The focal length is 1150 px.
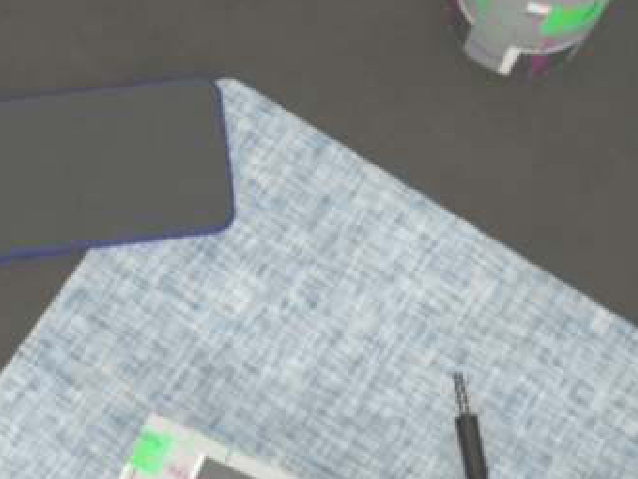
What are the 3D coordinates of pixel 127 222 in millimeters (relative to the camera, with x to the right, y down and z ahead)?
(-83, -8, 496)

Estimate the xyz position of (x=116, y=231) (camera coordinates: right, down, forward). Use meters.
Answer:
(-0.088, -0.003, 0.495)

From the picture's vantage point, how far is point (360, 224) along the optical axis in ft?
1.668

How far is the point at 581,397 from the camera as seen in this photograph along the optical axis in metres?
0.494

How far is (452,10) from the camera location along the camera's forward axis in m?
0.518

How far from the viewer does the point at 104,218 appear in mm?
496

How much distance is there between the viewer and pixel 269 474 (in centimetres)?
44.5

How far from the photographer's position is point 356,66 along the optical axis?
52.7 cm

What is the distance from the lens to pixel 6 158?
1.643 ft

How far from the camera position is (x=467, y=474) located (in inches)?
18.77

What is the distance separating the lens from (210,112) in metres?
0.510
